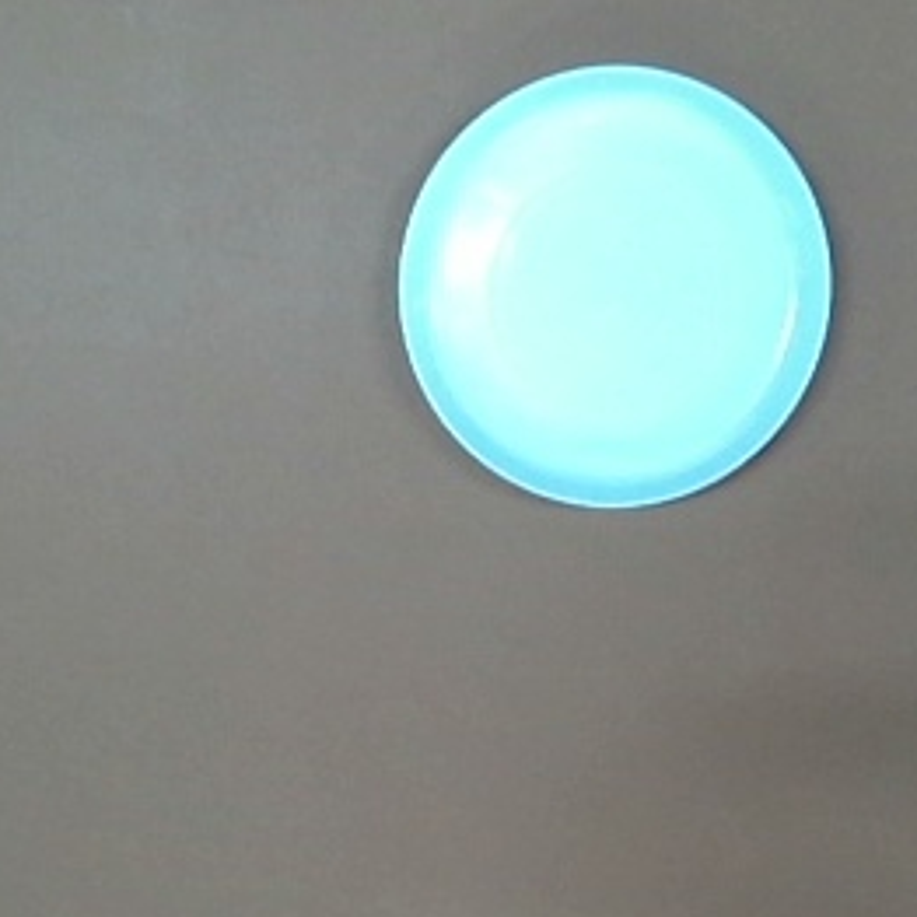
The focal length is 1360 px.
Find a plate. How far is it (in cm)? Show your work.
Pixel: (614, 250)
Endpoints: (616, 68), (616, 505)
Size in the image = 505 - 68 = 437 px
True size: about 18.4 cm
Depth = focal length * true size / size in the image = 1360 * 18.4 / 437 = 57.3 cm
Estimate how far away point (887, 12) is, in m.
0.570
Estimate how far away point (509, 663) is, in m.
0.636
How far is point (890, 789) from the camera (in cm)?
63.9
